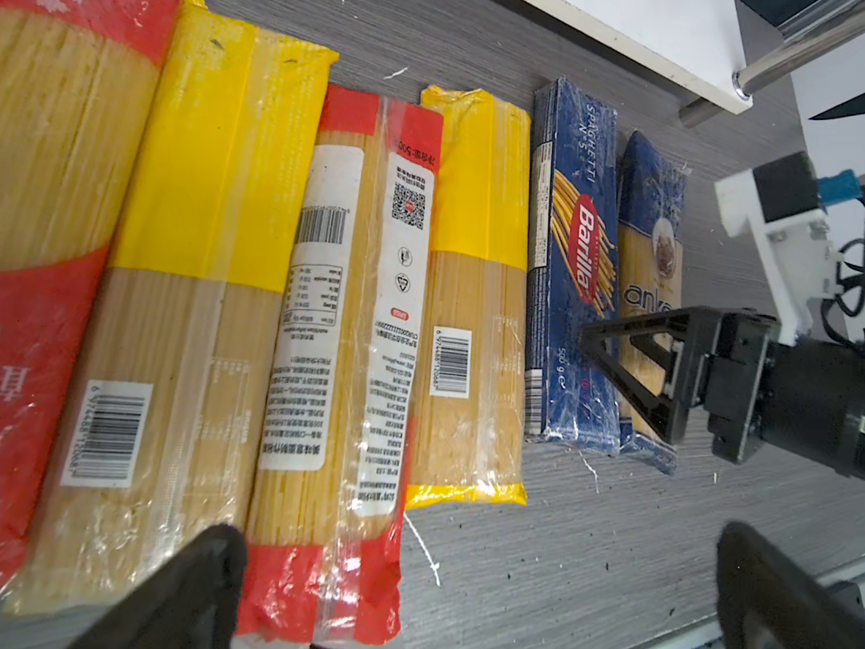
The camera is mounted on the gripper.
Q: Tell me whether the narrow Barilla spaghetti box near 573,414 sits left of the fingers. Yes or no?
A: No
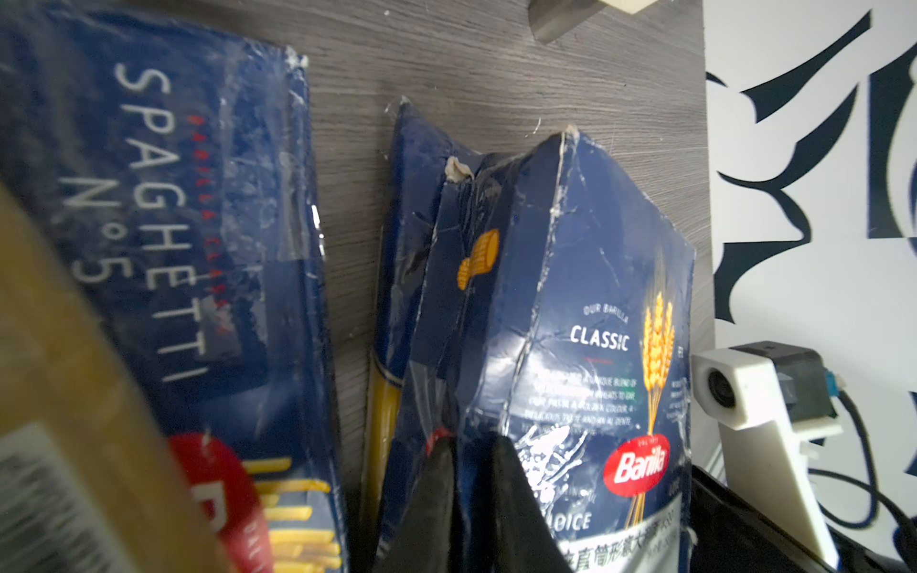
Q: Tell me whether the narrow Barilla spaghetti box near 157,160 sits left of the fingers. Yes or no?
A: Yes
